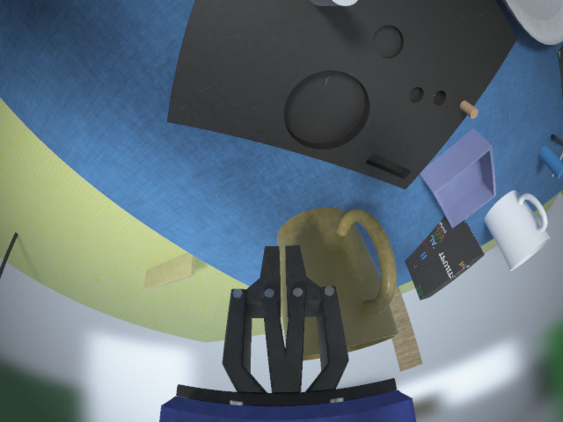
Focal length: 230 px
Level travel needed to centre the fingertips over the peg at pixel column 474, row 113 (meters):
0.161
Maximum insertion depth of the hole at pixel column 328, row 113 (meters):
0.007
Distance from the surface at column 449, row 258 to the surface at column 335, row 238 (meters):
0.185
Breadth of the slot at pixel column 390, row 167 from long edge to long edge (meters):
0.010
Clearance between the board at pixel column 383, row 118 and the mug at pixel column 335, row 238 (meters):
0.026
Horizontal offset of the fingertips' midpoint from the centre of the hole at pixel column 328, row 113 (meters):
0.073
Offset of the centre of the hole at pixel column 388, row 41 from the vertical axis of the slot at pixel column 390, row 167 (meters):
0.094
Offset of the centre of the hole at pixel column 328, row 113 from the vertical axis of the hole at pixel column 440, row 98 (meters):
0.081
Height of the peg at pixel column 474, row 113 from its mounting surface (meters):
0.012
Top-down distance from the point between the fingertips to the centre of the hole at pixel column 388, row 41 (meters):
0.128
